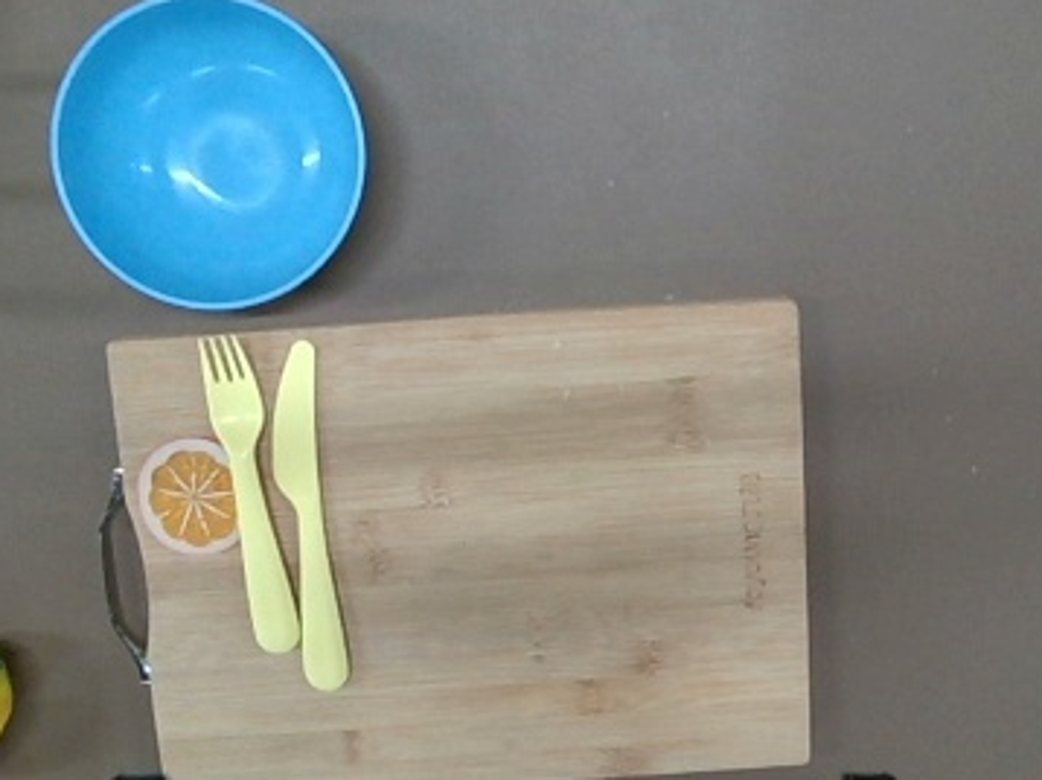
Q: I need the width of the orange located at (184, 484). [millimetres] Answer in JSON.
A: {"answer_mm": 44}
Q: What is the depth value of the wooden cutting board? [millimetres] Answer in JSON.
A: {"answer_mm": 546}
